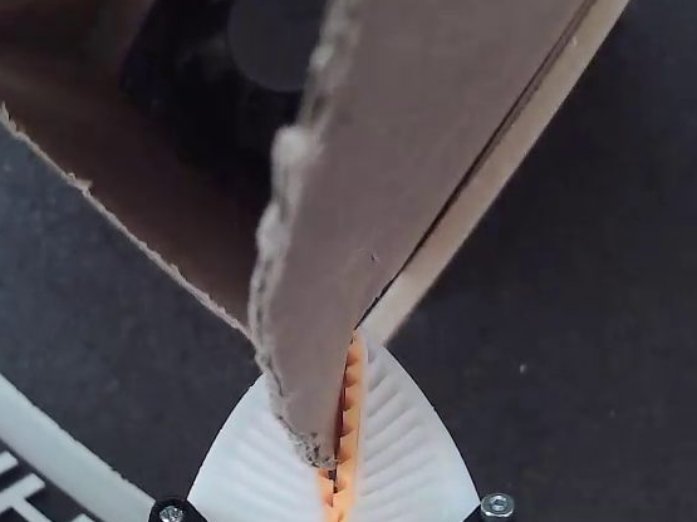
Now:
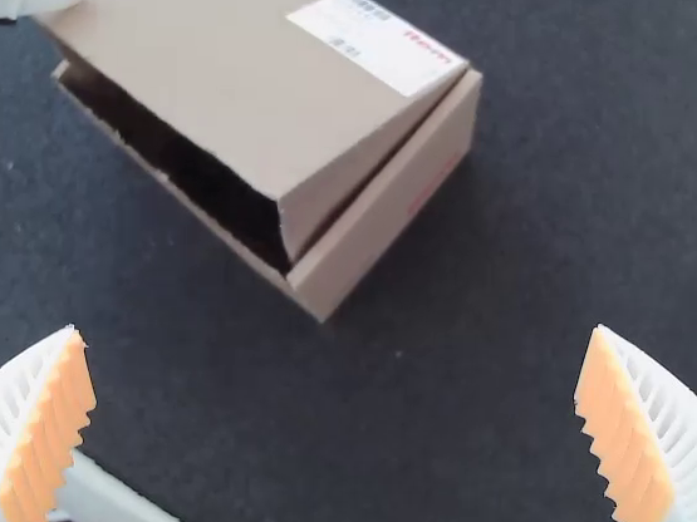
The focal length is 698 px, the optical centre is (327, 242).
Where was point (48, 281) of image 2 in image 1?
[22, 231]
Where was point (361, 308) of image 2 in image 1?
[469, 293]
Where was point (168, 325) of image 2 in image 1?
[183, 302]
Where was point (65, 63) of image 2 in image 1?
out of view
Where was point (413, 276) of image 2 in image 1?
[554, 246]
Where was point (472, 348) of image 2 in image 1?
[631, 364]
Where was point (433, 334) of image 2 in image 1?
[578, 340]
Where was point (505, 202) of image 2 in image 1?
out of view
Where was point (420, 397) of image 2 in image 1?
[548, 430]
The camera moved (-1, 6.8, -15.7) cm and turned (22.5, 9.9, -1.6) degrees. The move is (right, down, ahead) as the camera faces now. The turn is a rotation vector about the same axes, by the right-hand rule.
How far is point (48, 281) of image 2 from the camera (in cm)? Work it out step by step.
Same point in image 1: (22, 231)
Lens distortion: too large to triangulate
Depth by eye ~ 38.8 cm
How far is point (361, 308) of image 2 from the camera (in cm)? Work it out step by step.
Same point in image 1: (469, 293)
Lens distortion: small
Corrected for the turn = (469, 293) rotated by (-22.5, -9.9, 1.6) degrees = (348, 592)
Shift in y = 592 - 308 = 284 px
Pixels from centre = 592 - 242 = 350 px
Depth = (focal length * move down - pixels from centre * move ahead) / shift = (698 * 6.8 - 350 * (-15.7)) / 284 = (4746.4 - (-5495)) / 284 = 10241.4 / 284 = 36.1 cm
